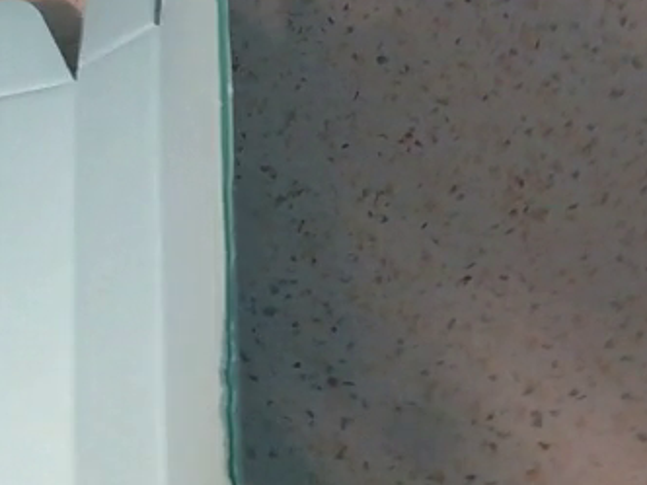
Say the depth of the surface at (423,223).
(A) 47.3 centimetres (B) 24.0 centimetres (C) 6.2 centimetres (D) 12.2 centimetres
(B)
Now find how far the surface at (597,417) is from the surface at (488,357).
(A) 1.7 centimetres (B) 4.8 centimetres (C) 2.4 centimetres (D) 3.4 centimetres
(D)
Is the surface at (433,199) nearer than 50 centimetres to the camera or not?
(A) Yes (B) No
(A)
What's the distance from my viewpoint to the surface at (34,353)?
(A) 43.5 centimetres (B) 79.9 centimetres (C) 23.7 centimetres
(C)
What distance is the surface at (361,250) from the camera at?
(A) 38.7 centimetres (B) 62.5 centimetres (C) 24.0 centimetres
(C)
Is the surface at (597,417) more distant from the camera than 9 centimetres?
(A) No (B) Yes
(B)
